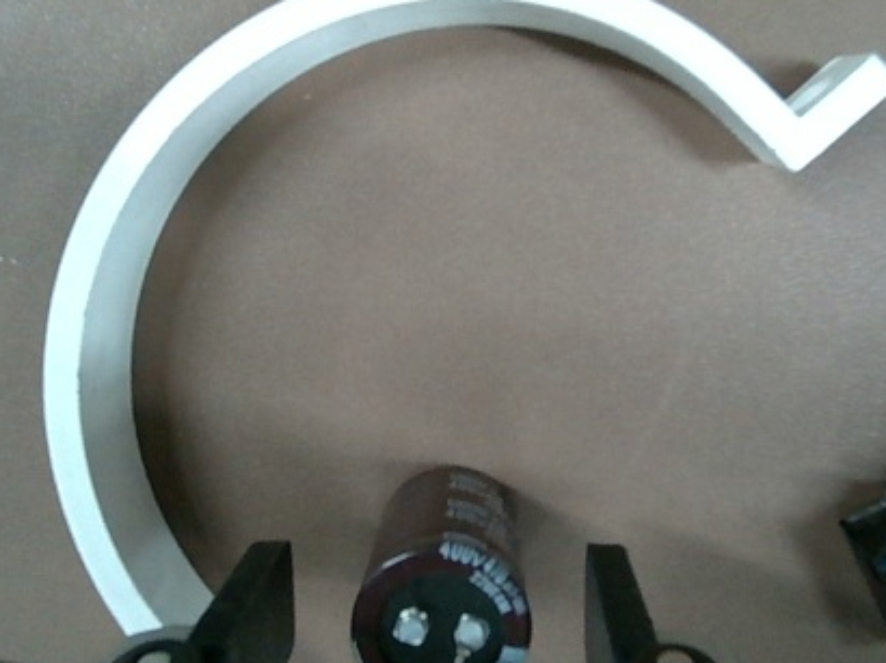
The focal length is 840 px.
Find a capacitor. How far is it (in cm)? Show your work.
Position in the image: (444, 620)
Endpoints: (356, 603), (519, 574)
Apparent span = sqrt((519 - 356)**2 + (603 - 574)**2) = 166 px
Real span ~ 2.8 cm
Depth = focal length * real span / apparent span = 840 * 2.8 / 166 = 14.2 cm
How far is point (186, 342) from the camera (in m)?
0.177
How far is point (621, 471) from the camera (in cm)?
18.2
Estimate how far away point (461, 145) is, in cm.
17.4
